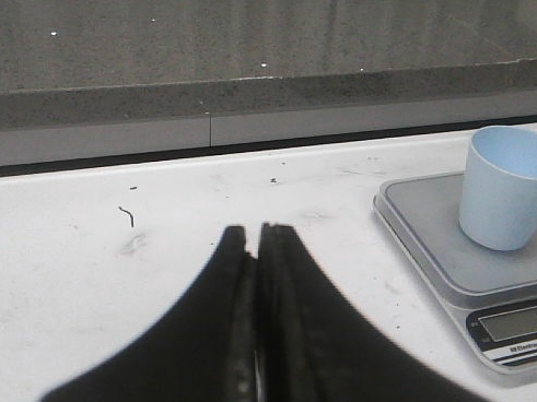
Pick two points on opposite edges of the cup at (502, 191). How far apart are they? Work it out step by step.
True size ≈ 10.0 cm
Edges: (478, 241), (532, 132)
Size in the image = √((532 − 478)² + (241 − 132)²) = 122 px
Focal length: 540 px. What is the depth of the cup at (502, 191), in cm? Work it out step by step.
Depth = focal length × true size ÷ size in the image = 540 × 10.0 ÷ 122 = 44.3 cm
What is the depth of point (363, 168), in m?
0.60
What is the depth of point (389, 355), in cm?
7.1
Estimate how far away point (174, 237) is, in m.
0.49
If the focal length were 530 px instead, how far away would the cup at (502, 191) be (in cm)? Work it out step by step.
Depth = focal length × true size ÷ size in the image = 530 × 10.0 ÷ 122 = 43.4 cm
